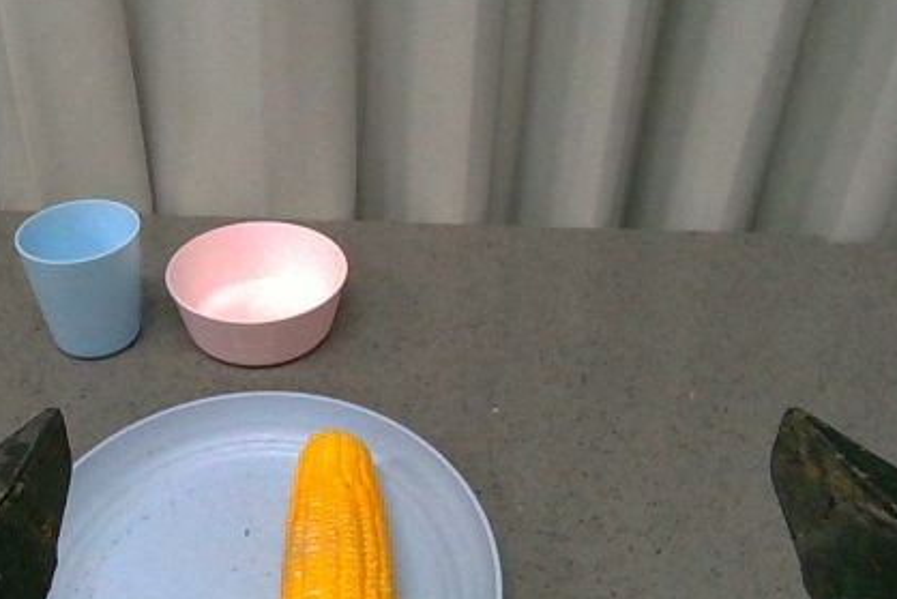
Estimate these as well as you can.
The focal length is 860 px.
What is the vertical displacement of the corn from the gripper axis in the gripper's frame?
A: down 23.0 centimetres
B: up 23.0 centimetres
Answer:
A
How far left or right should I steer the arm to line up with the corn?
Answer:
left 0.7 centimetres
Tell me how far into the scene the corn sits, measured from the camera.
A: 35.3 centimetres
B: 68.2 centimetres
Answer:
A
